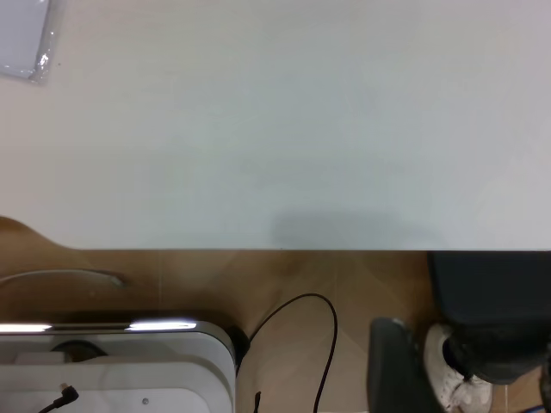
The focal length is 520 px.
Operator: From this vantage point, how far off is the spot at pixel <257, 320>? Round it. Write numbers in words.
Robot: one hundred twenty-three centimetres
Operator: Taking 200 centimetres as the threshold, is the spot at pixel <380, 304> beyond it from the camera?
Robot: no
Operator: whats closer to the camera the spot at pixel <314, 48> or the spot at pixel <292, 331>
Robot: the spot at pixel <314, 48>
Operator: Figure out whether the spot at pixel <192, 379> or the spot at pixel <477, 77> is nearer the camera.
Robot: the spot at pixel <477, 77>
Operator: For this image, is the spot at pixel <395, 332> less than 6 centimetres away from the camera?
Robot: no
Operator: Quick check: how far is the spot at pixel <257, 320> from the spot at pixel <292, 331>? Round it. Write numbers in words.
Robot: nine centimetres
